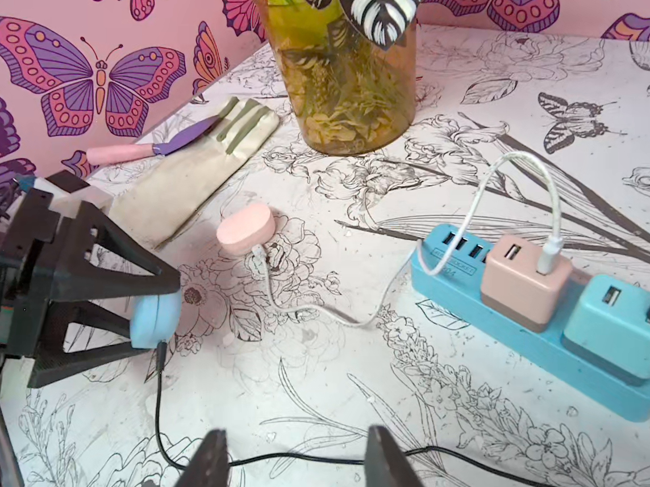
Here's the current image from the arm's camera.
| the blue charger @ (615,331) forward separation from fingertips along the tool axis | 91 millimeters. |
| approach-axis distance from the jaw tips to the pink charger @ (523,281) | 123 millimeters. |
| fingertips to the power strip along approach axis | 132 millimeters. |
| L/R offset from the gripper to the power strip | Right 151 millimeters. |
